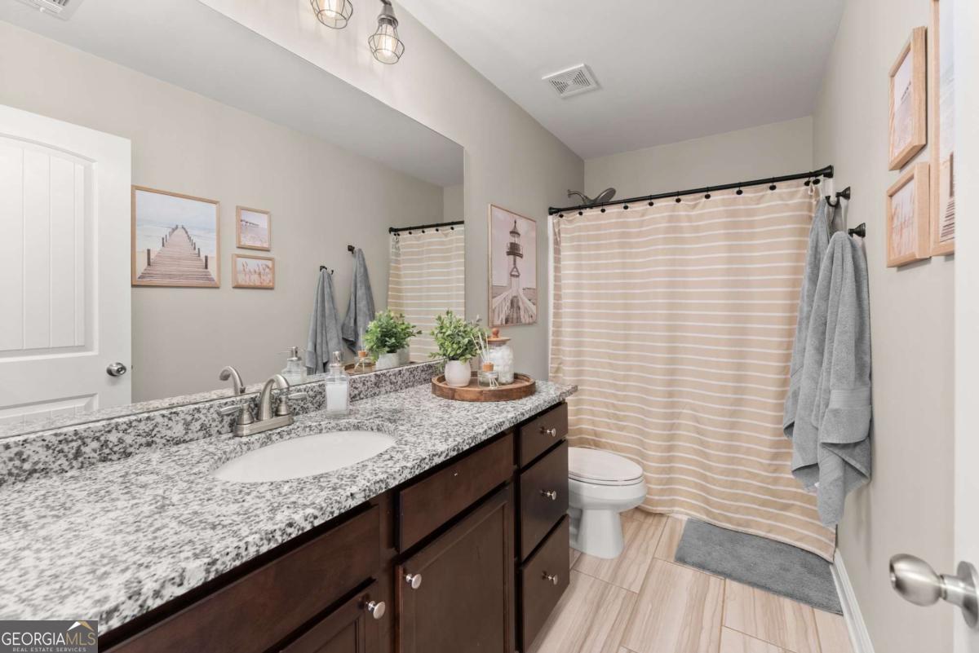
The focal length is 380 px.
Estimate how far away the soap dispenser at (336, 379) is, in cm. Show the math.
Edge pixels: (337, 351), (337, 415)
Real span ~ 20.9 cm
Apparent span = 415 - 351 = 64 px
Depth = focal length * real span / apparent span = 380 * 20.9 / 64 = 124.1 cm
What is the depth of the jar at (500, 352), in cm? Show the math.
Edge pixels: (495, 327), (499, 383)
Real span ~ 25.4 cm
Apparent span = sqrt((499 - 495)**2 + (383 - 327)**2) = 56 px
Depth = focal length * real span / apparent span = 380 * 25.4 / 56 = 172.4 cm
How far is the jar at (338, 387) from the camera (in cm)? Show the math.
Edge pixels: (337, 351), (337, 415)
Real span ~ 21.0 cm
Apparent span = 415 - 351 = 64 px
Depth = focal length * real span / apparent span = 380 * 21.0 / 64 = 124.7 cm
